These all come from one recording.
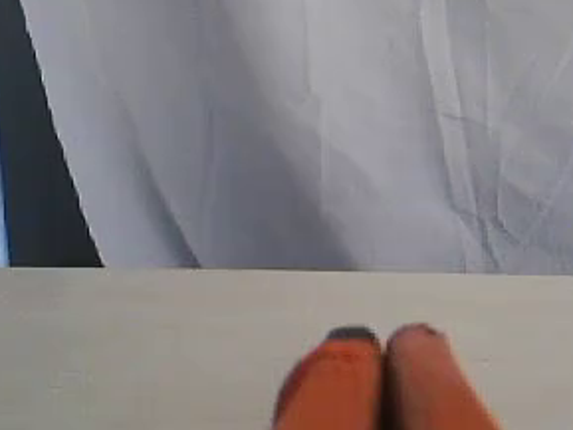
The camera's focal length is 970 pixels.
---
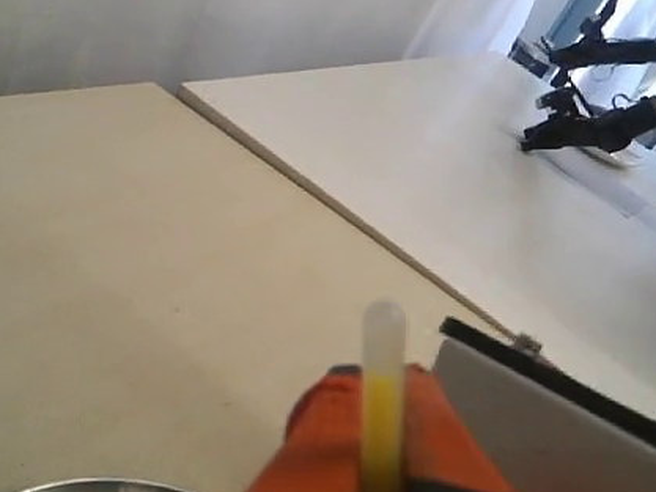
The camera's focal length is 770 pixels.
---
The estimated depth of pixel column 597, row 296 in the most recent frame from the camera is 41 inches.
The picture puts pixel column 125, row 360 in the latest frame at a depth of 22 inches.
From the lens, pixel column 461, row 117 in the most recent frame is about 56 inches away.
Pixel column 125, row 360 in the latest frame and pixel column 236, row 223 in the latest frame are 10 inches apart.
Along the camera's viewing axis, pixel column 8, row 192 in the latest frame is 26 inches out.
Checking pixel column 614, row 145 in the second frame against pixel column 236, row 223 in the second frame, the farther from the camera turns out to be pixel column 614, row 145 in the second frame.
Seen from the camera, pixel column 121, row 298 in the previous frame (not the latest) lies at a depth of 26 inches.
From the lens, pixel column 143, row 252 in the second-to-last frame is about 33 inches away.
